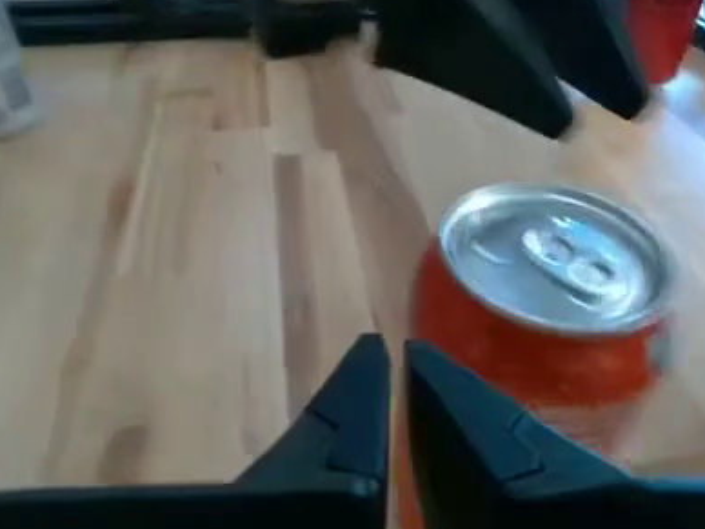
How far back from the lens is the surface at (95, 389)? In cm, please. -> 25.6
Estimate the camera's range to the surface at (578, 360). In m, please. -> 0.135
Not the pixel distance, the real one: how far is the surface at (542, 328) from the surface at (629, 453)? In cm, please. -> 13.8
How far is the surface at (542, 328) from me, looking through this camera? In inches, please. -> 5.3
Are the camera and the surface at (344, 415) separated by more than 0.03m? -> yep
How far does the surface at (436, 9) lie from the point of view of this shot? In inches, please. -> 7.9
